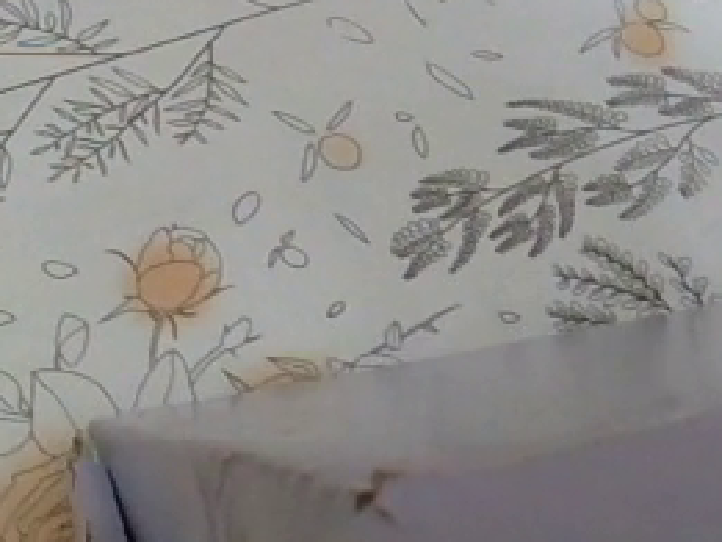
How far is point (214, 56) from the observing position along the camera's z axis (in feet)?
0.759

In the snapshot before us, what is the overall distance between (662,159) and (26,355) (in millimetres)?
149

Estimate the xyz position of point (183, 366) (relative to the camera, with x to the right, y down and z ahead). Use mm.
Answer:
(-32, 17, 195)

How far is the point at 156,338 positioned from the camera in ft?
0.641

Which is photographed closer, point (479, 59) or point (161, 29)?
point (161, 29)

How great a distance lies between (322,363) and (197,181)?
45 millimetres

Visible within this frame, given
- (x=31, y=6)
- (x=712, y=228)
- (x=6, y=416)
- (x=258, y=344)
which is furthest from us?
(x=712, y=228)

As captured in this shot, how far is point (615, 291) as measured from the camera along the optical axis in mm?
231

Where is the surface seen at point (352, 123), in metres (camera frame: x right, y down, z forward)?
(-0.002, -0.032, 0.233)

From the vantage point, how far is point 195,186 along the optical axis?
214mm

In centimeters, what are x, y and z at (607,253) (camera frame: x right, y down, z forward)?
(5.2, -0.4, 23.6)

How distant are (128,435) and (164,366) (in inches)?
0.69

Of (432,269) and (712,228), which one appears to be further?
(712,228)

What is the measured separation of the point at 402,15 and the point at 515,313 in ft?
0.255

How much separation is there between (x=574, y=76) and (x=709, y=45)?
42 mm

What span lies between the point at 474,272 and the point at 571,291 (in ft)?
0.069

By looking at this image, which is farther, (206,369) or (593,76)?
(593,76)

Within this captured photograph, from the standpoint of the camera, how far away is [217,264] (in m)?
0.207

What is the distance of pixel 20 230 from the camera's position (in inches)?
7.79

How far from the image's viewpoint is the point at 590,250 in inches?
9.25

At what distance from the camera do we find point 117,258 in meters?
0.201

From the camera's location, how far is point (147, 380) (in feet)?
0.627

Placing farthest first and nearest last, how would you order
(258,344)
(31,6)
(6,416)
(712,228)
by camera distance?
(712,228) > (31,6) > (258,344) > (6,416)
